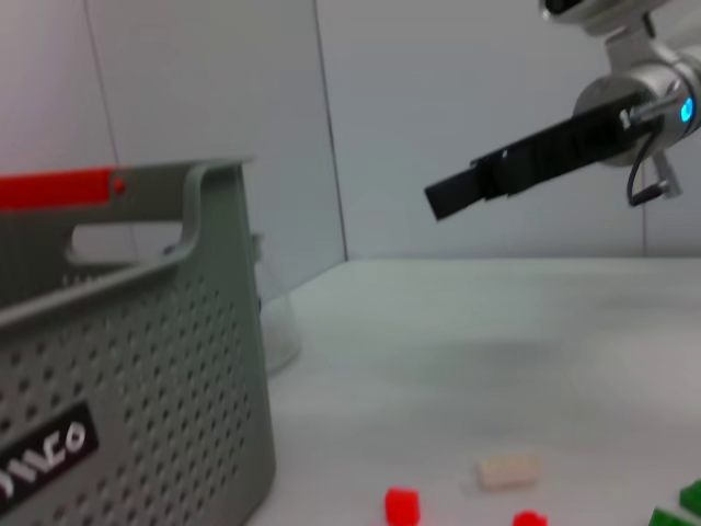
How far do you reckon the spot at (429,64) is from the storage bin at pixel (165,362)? roughly 66.0 cm
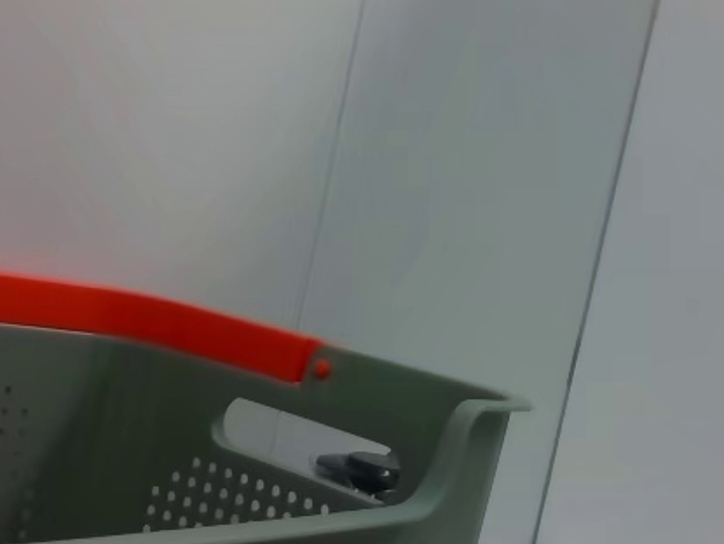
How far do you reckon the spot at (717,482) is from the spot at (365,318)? roughly 37.8 cm
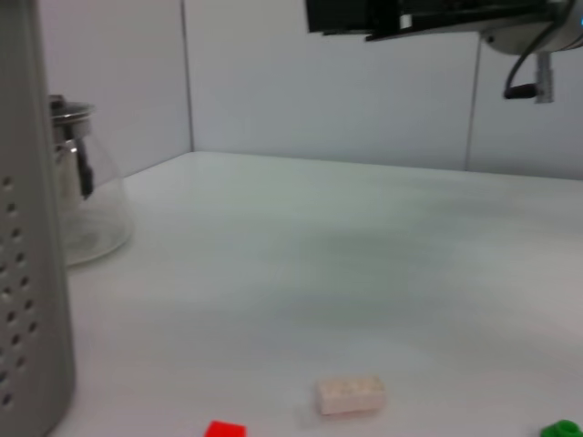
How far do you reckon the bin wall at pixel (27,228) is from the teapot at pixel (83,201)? roughly 24.2 cm
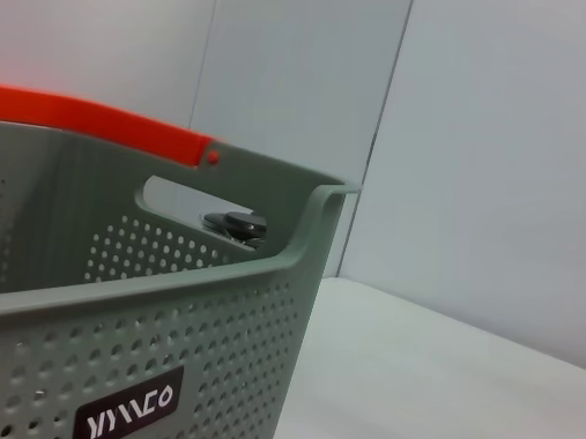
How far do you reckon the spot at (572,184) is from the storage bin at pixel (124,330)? roughly 74.2 cm
